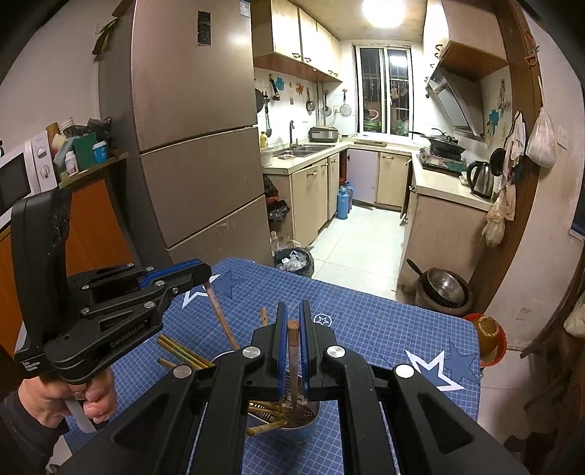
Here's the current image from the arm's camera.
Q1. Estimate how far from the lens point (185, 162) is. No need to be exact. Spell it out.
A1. twenty-six inches

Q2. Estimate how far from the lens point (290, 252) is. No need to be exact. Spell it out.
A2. sixty-two inches

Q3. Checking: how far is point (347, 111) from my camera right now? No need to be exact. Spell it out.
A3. one hundred inches

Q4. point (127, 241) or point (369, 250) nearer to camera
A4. point (127, 241)

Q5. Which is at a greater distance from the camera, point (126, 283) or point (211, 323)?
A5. point (211, 323)

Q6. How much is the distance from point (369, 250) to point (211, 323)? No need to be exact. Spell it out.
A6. sixty-eight inches

